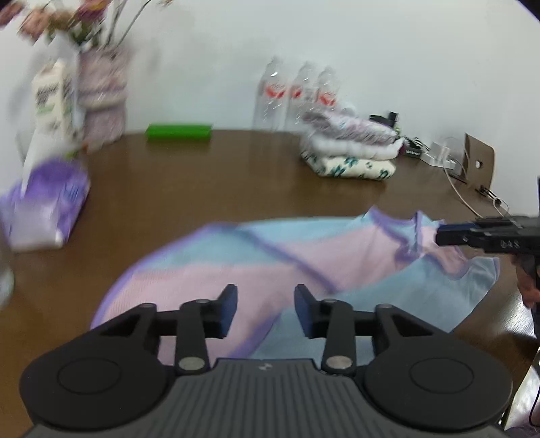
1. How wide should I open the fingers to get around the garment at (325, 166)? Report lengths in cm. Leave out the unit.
4.1
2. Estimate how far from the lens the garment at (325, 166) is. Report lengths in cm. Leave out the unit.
46.0
